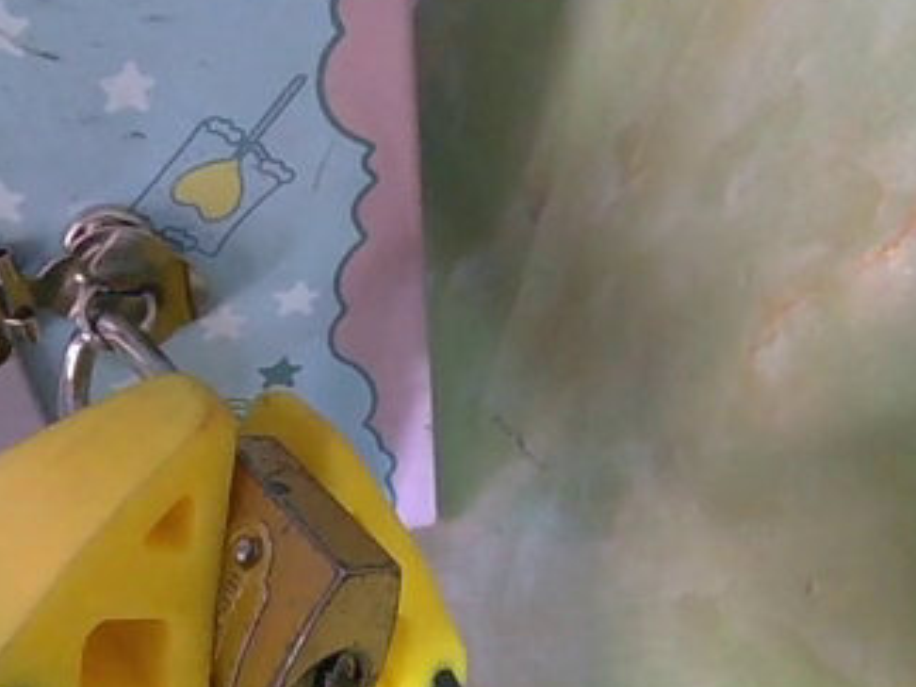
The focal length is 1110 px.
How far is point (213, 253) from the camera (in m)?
0.147
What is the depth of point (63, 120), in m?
0.129
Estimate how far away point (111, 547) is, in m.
0.103
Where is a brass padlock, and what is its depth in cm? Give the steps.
Location: (306, 603)
Endpoints: (219, 615), (390, 637)
Apparent size = sqrt((390 - 219)**2 + (637 - 615)**2) = 172 px
Real size ~ 1.7 cm
Depth = focal length * real size / apparent size = 1110 * 1.7 / 172 = 11.0 cm
